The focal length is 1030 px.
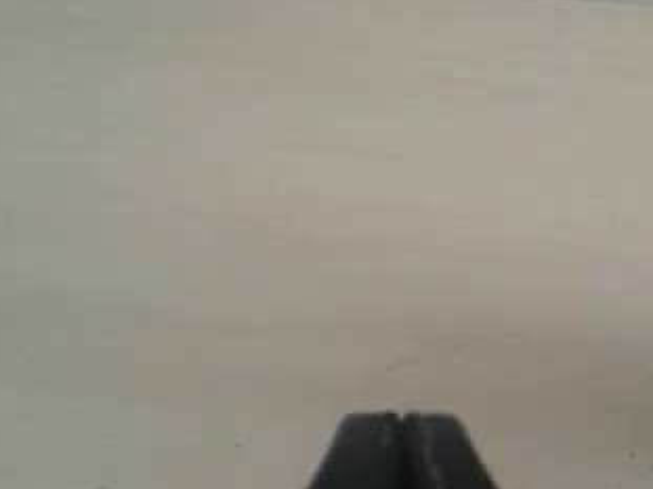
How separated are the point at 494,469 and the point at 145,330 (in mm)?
139

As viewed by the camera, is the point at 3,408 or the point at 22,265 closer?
the point at 3,408

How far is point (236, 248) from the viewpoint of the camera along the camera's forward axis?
43.1 cm

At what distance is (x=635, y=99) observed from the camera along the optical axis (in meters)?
0.541

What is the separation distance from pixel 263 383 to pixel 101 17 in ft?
0.997

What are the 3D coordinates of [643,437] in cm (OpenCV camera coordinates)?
(11.0, 6.7, 35.4)

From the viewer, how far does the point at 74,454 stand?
1.130ft

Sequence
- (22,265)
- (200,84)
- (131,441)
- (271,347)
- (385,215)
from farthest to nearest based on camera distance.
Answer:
(200,84) > (385,215) > (22,265) > (271,347) > (131,441)

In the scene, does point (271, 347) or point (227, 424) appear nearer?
point (227, 424)

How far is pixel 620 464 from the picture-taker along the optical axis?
0.344m

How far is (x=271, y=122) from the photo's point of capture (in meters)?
0.511

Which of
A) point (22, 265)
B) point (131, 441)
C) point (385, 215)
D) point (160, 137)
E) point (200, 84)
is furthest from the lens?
point (200, 84)

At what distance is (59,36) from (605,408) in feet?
1.196

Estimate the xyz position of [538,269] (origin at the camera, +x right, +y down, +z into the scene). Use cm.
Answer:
(8.8, 1.1, 42.5)

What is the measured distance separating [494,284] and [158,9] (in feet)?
0.966

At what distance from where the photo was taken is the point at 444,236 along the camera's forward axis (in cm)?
44.1

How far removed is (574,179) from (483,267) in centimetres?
8.5

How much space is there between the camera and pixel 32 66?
1.795ft

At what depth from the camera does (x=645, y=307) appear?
1.337 ft

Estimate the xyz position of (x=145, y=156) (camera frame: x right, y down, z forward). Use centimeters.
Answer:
(-8.3, -4.1, 48.4)

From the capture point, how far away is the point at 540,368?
380 millimetres

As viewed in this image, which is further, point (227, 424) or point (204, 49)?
point (204, 49)

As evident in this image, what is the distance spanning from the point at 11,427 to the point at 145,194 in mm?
137
